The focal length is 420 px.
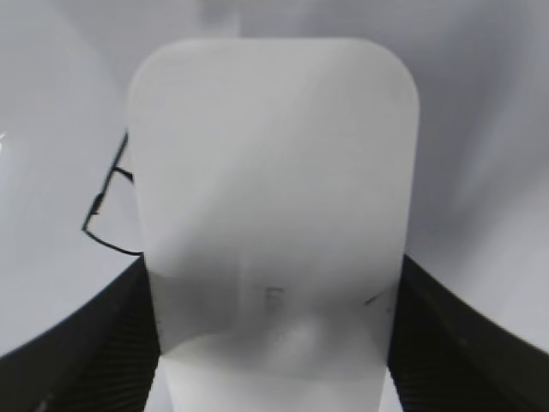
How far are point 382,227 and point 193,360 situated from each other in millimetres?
60

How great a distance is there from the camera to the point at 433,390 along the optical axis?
0.272 ft

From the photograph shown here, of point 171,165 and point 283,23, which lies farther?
point 283,23

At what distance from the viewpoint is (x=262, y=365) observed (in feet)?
0.361

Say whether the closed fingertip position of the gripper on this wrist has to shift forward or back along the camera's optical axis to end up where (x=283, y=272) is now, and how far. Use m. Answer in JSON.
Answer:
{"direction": "back", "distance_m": 0.021}

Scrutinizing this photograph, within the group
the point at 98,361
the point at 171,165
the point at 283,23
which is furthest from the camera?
the point at 283,23

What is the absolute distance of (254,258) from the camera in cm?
9.9

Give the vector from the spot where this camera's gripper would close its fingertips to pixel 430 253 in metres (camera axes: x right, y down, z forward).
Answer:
(0.067, 0.002, 0.060)

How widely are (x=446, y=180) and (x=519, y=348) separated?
10.6 cm

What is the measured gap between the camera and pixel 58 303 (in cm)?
20.9

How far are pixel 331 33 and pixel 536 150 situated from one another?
91 millimetres

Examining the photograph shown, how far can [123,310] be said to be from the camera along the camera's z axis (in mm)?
86

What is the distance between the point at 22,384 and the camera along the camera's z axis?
2.46 inches

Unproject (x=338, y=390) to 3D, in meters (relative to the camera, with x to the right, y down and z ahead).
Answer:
(0.016, 0.053, 0.113)

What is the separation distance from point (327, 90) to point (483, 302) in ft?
0.475

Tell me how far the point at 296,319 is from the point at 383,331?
2.3 centimetres

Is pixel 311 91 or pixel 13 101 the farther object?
pixel 13 101

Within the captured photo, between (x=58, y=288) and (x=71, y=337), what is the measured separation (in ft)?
0.484

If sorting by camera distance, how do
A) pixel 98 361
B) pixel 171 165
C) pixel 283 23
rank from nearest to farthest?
1. pixel 98 361
2. pixel 171 165
3. pixel 283 23

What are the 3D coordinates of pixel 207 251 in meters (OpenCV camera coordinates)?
(-0.016, 0.015, 0.099)

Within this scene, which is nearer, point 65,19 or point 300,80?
point 300,80

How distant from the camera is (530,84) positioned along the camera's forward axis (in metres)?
0.156

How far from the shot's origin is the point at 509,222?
0.174 metres

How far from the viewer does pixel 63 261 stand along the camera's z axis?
0.200 metres

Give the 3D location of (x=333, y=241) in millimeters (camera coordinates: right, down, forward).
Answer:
(13, 12, 98)

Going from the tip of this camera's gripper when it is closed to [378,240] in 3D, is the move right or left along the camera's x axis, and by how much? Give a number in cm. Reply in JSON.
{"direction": "right", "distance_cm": 2.5}

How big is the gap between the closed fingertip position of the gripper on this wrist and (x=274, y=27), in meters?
0.093
